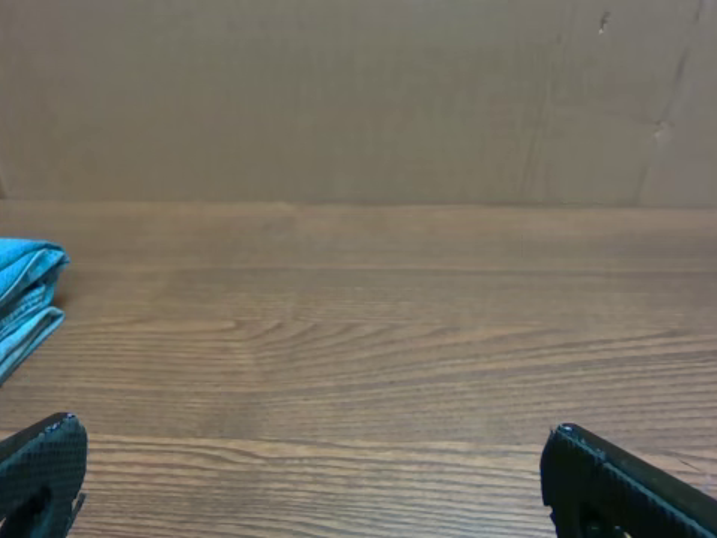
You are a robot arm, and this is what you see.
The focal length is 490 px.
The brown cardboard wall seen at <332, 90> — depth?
55 centimeters
